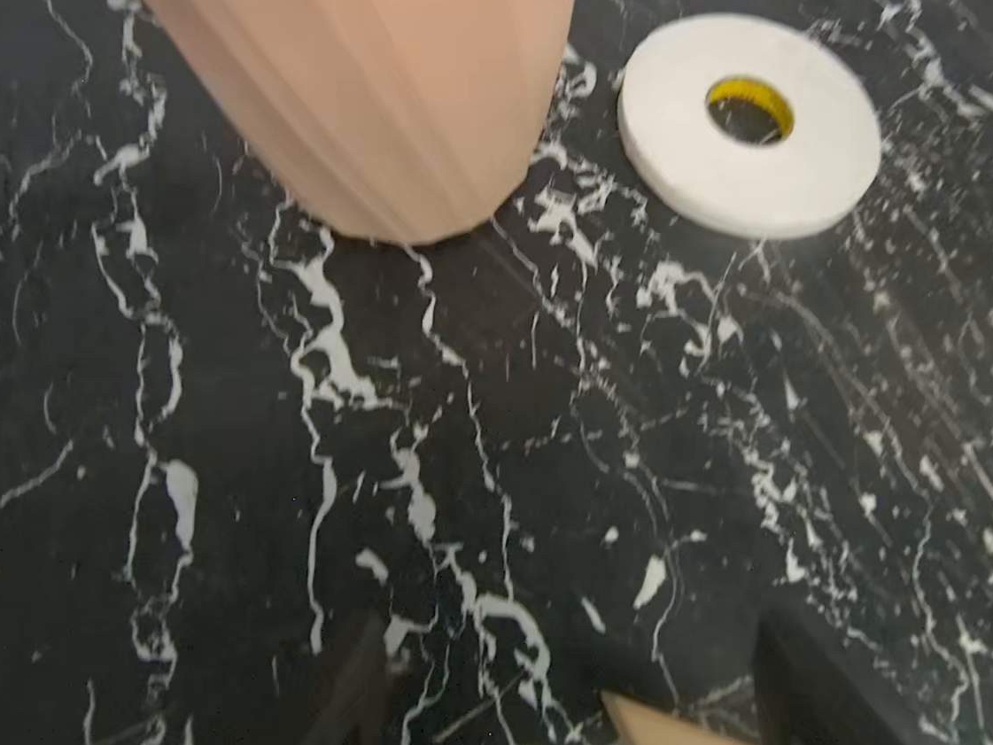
Width-wise, the white tape roll comes in at 5 in.
The distance from the camera to the white tape roll is 10 in.
